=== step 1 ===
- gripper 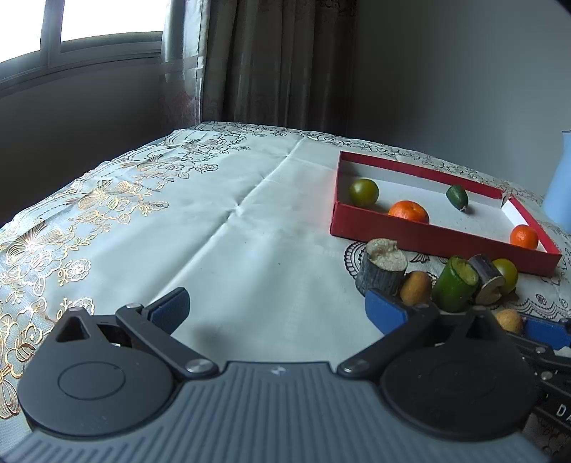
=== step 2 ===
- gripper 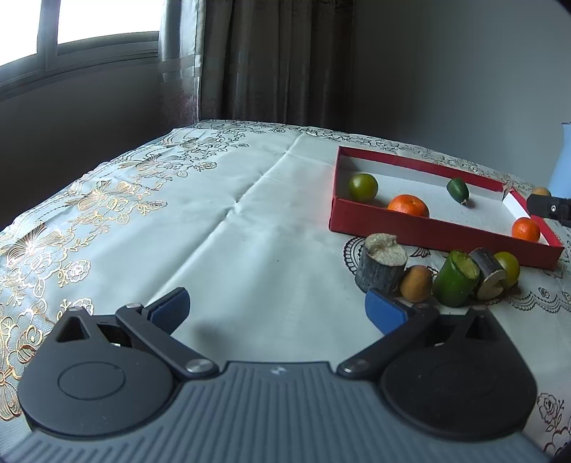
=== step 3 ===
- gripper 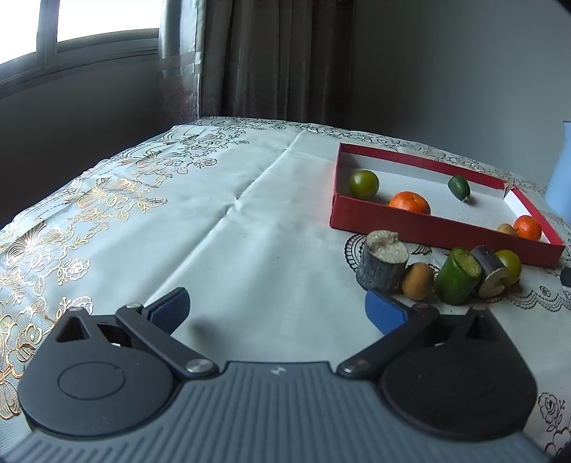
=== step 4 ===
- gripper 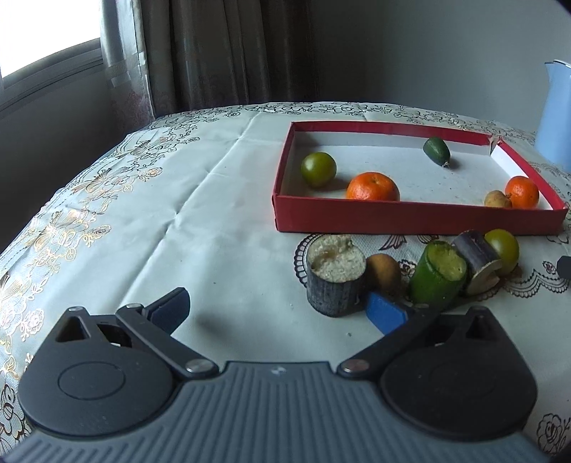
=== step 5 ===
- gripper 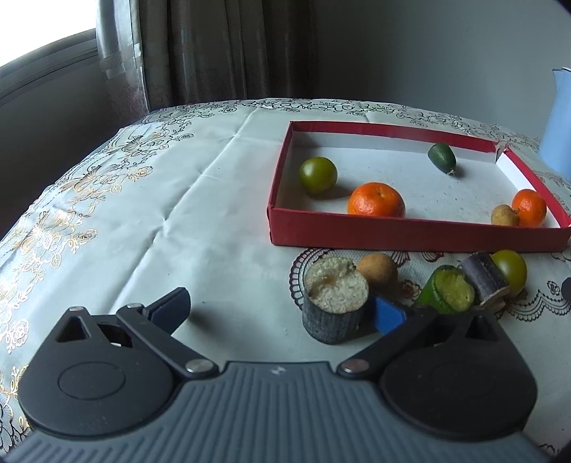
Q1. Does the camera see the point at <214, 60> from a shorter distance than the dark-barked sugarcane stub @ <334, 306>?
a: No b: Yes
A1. a

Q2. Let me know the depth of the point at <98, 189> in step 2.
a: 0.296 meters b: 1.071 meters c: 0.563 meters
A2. a

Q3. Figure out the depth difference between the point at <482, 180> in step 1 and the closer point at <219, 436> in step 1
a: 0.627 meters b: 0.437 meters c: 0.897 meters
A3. b

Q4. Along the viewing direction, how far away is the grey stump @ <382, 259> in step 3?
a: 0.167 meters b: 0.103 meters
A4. a

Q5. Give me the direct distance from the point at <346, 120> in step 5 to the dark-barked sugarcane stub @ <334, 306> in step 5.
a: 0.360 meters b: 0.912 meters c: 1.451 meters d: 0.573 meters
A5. a

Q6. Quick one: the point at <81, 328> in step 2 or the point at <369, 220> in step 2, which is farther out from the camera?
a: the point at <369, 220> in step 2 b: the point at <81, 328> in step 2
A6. a

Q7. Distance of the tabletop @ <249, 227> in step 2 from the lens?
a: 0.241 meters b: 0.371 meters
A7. a

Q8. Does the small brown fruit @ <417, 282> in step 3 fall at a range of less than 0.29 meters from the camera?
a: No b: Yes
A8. b

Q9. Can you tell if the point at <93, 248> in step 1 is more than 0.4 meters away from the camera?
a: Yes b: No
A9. b

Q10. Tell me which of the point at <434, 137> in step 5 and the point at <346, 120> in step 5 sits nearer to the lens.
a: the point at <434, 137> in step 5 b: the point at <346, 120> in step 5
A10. a

